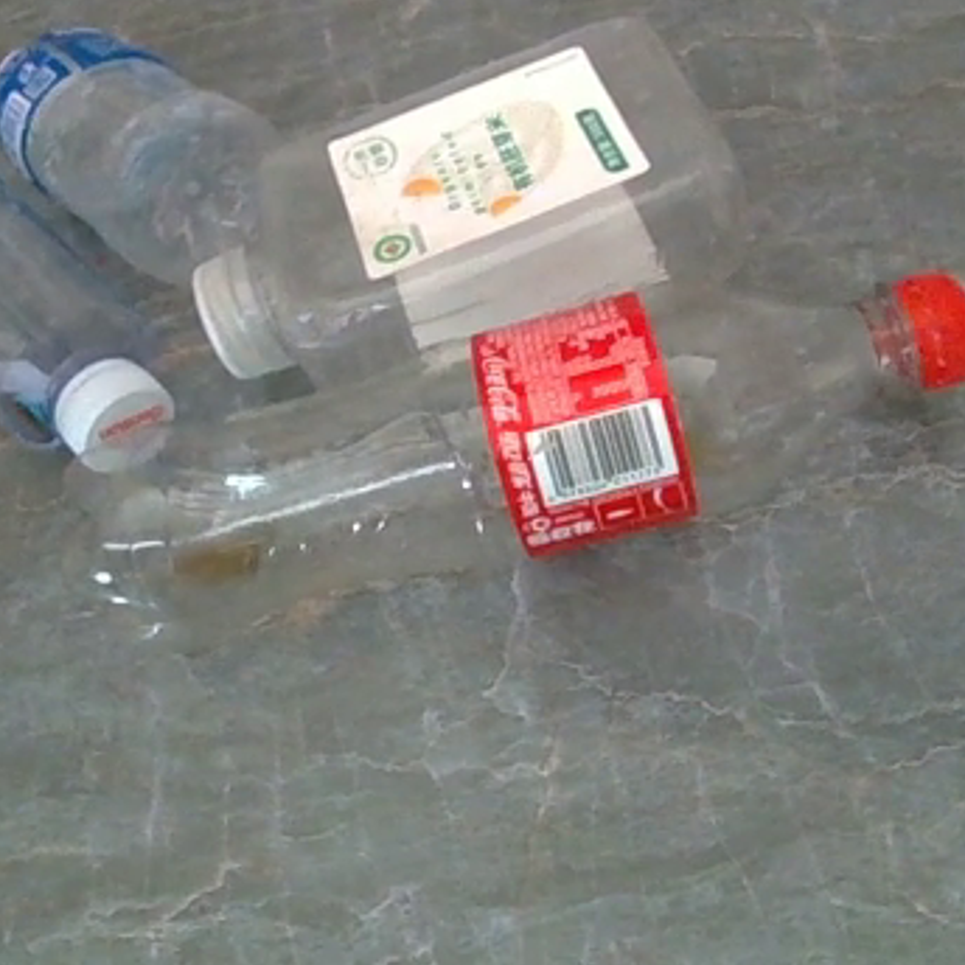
**Pick the one closer to the gripper's fingertips: the blue-capped bottle at <136, 147> or the white-labelled bottle at <559, 175>?
a) the blue-capped bottle
b) the white-labelled bottle**
b

**Are the fingers to the left of the red cap at <941, 312>?
a) No
b) Yes**
b

**If the gripper moves 10 cm straight forward, do its fingertips overshoot the position level with the red cap at <941, 312>?
a) Yes
b) No**
b

